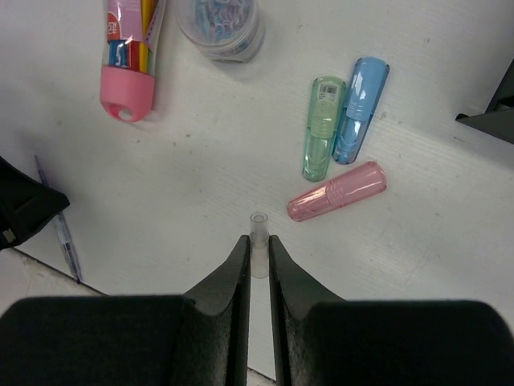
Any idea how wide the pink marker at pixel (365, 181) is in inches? 0.9 inches.
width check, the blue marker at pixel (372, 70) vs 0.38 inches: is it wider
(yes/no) Yes.
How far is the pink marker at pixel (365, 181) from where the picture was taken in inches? 10.1 inches.
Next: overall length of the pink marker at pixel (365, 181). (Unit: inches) 3.4 inches.
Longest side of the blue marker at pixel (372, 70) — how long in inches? 3.3 inches.
